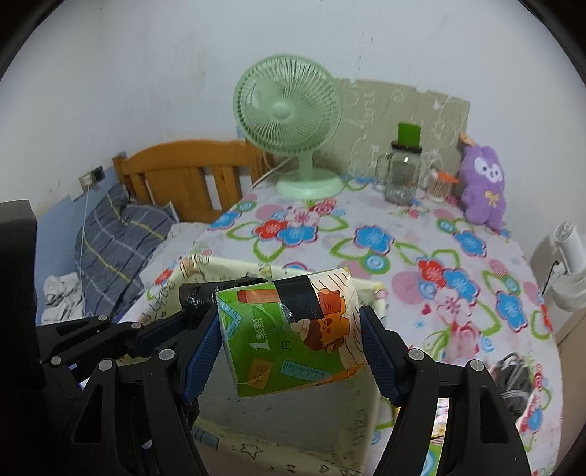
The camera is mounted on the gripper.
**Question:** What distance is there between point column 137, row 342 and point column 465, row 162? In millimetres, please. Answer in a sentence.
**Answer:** The 3D distance between point column 137, row 342 and point column 465, row 162 comes to 668 millimetres.

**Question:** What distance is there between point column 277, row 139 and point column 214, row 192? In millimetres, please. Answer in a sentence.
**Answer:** The 3D distance between point column 277, row 139 and point column 214, row 192 comes to 519 millimetres.

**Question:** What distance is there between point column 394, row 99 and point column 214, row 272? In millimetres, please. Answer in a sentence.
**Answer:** The 3D distance between point column 394, row 99 and point column 214, row 272 comes to 577 millimetres.

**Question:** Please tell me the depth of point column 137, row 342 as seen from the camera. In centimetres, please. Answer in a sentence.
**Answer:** Point column 137, row 342 sits 10.2 centimetres from the camera.

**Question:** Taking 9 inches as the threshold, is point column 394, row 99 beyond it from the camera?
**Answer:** Yes

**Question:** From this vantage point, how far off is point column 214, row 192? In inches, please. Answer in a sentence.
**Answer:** Point column 214, row 192 sits 33.2 inches from the camera.

